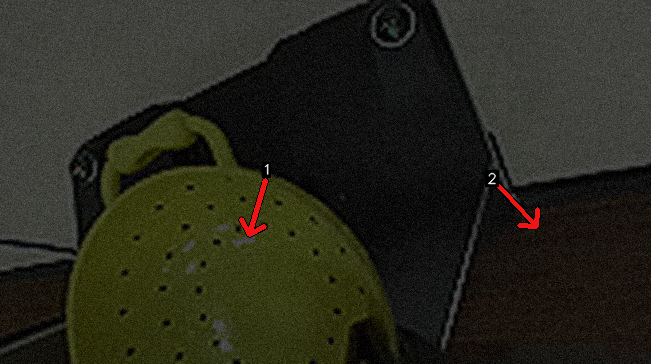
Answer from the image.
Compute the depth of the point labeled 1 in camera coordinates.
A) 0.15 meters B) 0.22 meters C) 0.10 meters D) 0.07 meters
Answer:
A)
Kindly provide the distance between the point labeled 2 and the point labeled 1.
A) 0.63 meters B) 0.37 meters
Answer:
A)
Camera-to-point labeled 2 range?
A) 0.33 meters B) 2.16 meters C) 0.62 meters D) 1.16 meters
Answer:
C)
